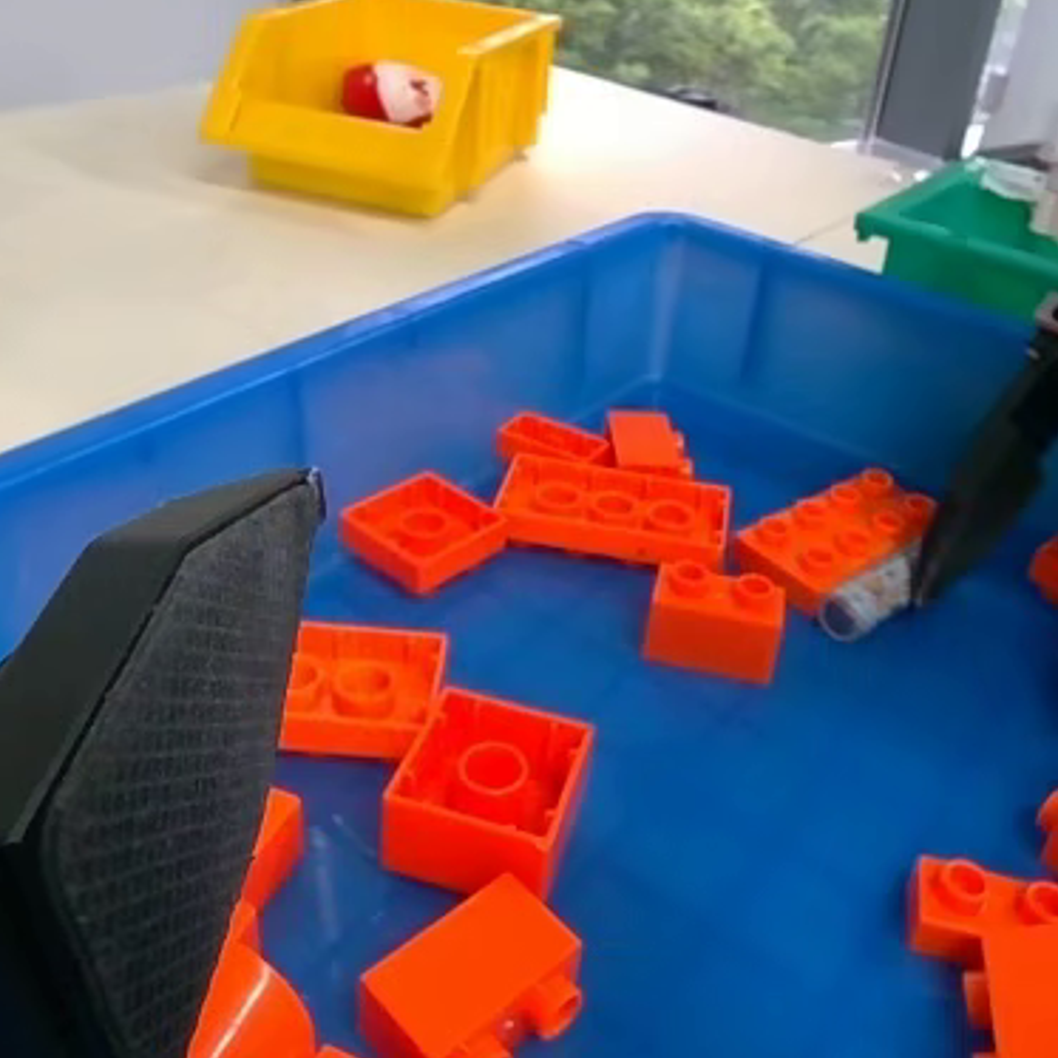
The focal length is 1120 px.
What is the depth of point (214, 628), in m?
0.076
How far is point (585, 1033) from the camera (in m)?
0.183
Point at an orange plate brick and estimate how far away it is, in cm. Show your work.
Position in the image: (486, 971)
Opposite edges: (423, 933), (516, 1040)
Apparent size = √((516 − 423)² + (1040 − 933)²) = 142 px
Physical size ≈ 2.2 cm
Depth = focal length × physical size ÷ apparent size = 1120 × 2.2 ÷ 142 = 17.4 cm
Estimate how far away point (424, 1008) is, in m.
0.170
